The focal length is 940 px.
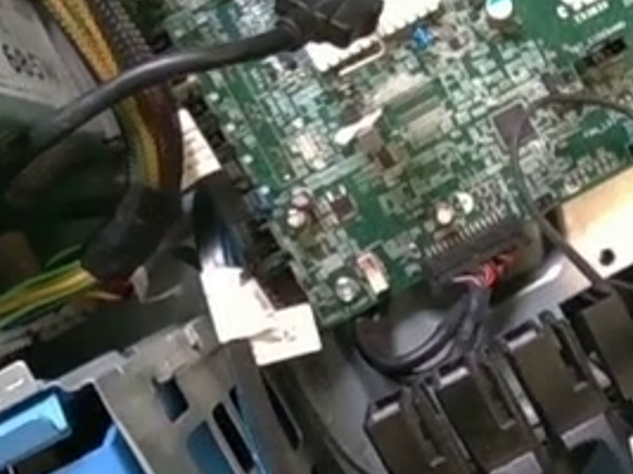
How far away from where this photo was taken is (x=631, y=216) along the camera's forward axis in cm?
31.5

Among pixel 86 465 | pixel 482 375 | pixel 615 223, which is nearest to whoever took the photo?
pixel 86 465

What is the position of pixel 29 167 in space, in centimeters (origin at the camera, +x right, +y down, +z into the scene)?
(-7.0, -1.7, 24.2)

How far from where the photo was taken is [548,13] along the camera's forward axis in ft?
0.987

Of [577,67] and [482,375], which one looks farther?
[577,67]

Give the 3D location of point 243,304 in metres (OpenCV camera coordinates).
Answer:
(-0.019, 0.019, 0.254)

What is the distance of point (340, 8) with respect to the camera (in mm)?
248

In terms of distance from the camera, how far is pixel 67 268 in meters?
0.247

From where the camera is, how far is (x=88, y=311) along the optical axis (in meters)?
0.294

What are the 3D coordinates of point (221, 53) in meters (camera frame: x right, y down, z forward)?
(-0.022, -0.043, 0.228)

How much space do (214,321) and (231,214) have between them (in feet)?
0.100

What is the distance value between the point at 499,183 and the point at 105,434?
0.167 meters

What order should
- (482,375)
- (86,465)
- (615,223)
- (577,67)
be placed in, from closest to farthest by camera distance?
(86,465), (482,375), (577,67), (615,223)

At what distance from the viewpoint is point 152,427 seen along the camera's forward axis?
191mm

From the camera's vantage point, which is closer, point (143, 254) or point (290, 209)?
point (143, 254)

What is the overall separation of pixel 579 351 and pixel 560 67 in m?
0.110

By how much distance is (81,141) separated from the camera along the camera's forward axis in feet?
0.897

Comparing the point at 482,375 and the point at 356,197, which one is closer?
the point at 482,375

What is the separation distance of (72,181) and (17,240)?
45mm

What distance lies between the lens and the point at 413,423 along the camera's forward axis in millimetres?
235

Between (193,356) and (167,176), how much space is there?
1.81 inches

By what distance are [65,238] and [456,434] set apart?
0.148m

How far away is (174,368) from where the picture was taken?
0.214 meters
